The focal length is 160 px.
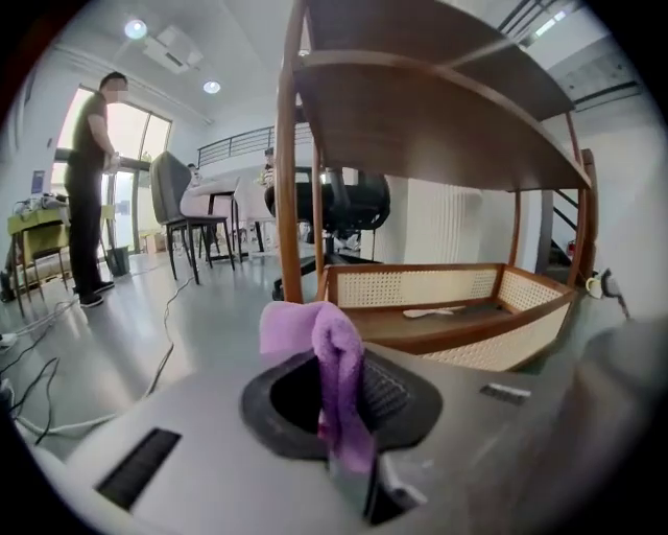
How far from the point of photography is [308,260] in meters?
0.75

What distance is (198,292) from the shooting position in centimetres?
68.0

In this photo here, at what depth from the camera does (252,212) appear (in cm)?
121.1

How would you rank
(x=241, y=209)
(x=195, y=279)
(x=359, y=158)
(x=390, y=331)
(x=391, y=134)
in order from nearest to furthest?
(x=391, y=134), (x=359, y=158), (x=390, y=331), (x=195, y=279), (x=241, y=209)

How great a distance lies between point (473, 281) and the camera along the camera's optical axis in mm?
416

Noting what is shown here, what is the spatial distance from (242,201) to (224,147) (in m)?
5.21

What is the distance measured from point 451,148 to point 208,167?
21.962 feet

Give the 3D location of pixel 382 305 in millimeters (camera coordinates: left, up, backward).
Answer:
(-134, -108, -437)

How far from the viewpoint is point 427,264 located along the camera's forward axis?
40.2cm

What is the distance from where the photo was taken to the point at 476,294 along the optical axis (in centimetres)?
43.0

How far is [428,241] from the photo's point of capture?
468 millimetres

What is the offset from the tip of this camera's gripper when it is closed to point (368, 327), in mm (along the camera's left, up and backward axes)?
(-74, -96, -267)

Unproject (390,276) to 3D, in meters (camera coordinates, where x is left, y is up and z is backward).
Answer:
(-0.149, -0.022, -0.414)

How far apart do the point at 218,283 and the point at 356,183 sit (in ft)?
3.14

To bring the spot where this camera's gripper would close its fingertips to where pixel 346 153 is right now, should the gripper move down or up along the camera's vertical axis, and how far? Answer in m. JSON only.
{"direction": "up", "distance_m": 0.280}

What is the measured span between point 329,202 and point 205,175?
6.34m

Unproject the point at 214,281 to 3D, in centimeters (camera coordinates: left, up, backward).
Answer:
(76.4, -8.4, -84.1)

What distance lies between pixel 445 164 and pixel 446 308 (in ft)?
1.36

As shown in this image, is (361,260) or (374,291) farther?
(361,260)

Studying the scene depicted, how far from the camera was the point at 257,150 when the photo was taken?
3758 millimetres

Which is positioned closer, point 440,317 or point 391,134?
point 391,134

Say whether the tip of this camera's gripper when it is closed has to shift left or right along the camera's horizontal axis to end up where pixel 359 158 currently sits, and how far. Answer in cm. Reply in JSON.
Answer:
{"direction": "right", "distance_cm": 4.0}

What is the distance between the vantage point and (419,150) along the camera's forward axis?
0.22 metres

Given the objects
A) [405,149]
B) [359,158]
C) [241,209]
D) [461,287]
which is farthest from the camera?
[241,209]

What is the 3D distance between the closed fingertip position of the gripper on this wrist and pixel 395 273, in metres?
0.34

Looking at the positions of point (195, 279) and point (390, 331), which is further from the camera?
point (195, 279)

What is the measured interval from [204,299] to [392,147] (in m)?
0.91
